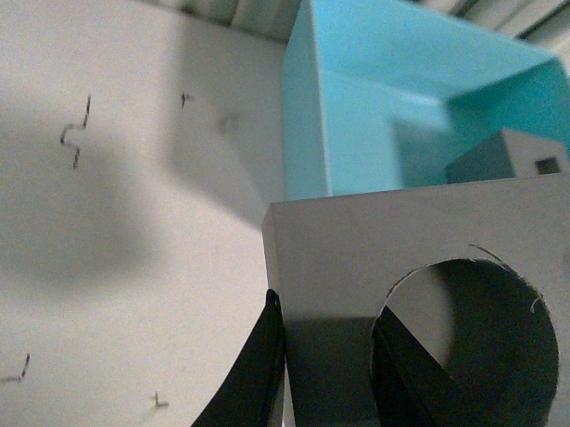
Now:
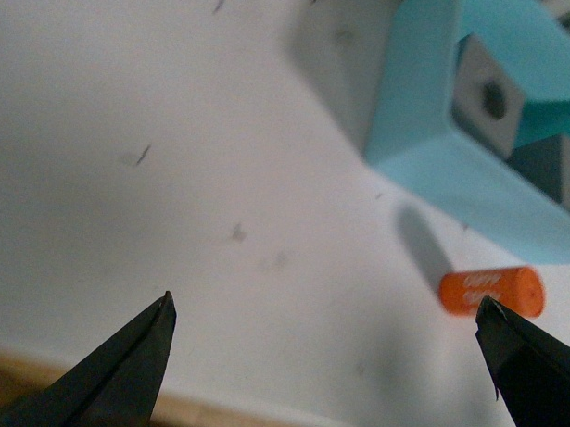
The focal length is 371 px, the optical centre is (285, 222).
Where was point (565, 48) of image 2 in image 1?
[472, 36]
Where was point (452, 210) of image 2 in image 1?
hidden
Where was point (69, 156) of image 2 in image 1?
out of view
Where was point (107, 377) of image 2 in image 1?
on the gripper
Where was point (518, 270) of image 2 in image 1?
hidden
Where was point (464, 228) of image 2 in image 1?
hidden
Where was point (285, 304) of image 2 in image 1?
out of view
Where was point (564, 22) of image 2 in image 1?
[458, 13]
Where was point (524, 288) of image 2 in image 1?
hidden
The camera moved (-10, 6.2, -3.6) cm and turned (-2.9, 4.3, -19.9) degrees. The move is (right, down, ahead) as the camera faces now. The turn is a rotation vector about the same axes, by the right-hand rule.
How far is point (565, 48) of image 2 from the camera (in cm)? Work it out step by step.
In image 1: (472, 36)
Lens distortion: small
Without the rotation = (472, 36) rotated by (2.9, -4.3, 19.9) degrees = (496, 90)
Disparity in x = 496 − 565 = -69 px
Pixels from centre = 496 − 285 = 211 px
Depth = (focal length × move right − pixels from centre × move ahead) ÷ disparity = (371 × (-10) − 211 × (-3.6)) ÷ (-69) = (-3710 − (-759.6)) ÷ (-69) = -2950.4 ÷ (-69) = 42.8 cm
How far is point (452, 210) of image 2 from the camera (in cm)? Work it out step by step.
In image 1: hidden, so can't triangulate
Depth ≈ 39.0 cm
